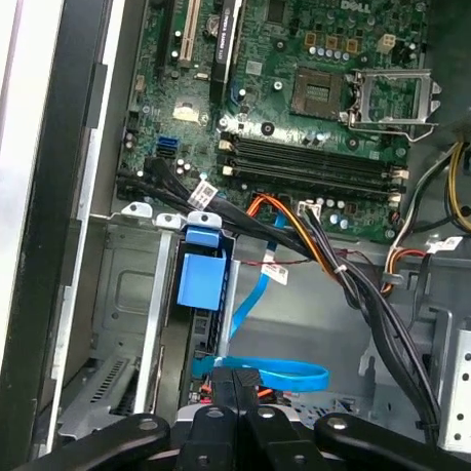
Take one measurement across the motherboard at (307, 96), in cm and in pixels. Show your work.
Physical size ~ 24.5 cm
Endpoints: (137, 66), (426, 117)
Size in pixels = sqrt((426 - 137)**2 + (117 - 66)**2) = 293 px
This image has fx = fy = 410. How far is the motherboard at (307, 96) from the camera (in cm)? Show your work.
Distance from the camera = focal length * physical size / size in pixels = 410 * 24.5 / 293 = 34.3 cm
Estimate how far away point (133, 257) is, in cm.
35.8
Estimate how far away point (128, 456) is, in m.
0.098
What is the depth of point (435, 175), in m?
0.345
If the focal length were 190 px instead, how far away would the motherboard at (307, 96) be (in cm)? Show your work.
Distance from the camera = focal length * physical size / size in pixels = 190 * 24.5 / 293 = 15.9 cm
